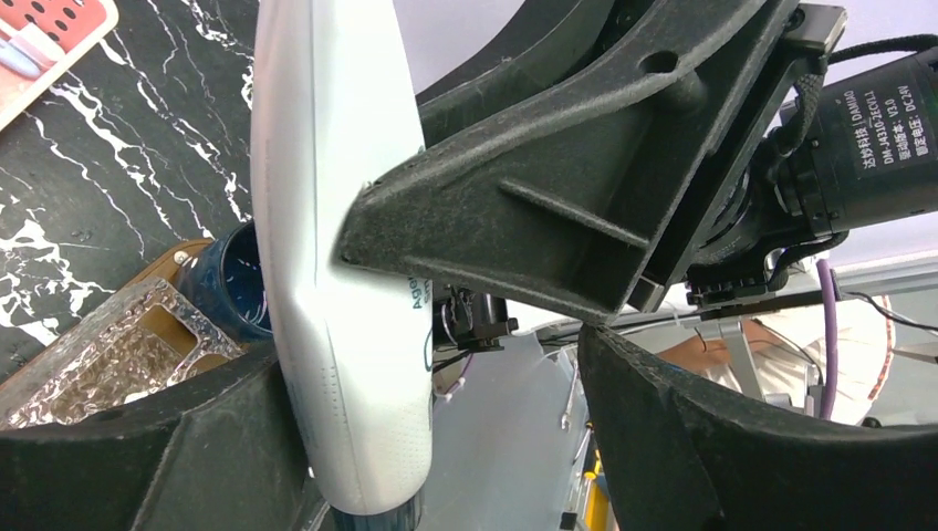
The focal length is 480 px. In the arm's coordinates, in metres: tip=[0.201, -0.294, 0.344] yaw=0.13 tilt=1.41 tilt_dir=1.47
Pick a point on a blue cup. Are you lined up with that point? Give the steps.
Blue cup: pixel (219, 281)
Going straight down, the gripper lands at: (452, 326)
Offset right in the picture ~ 0.026 m, ignoring height (the point only appears left of the landing spot because of the viewpoint)
Offset up in the picture ~ 0.076 m
Picture right, in the arm's axes = (cos(yaw), sin(yaw)) = (cos(0.13), sin(0.13)) = (0.992, 0.130)
Picture up, in the arm's axes = (-sin(yaw), cos(yaw)) = (-0.130, 0.992)
Move = offset right * picture right + offset up * picture up = 0.026 * (0.992, 0.130) + 0.076 * (-0.130, 0.992) = (0.016, 0.079) m
Target = tip + move = (0.201, -0.294) + (0.016, 0.079) = (0.217, -0.215) m
Length of the move = sqrt(0.016**2 + 0.079**2) = 0.081 m
Lined up (within 0.02 m)? 0.081 >= 0.02, so no
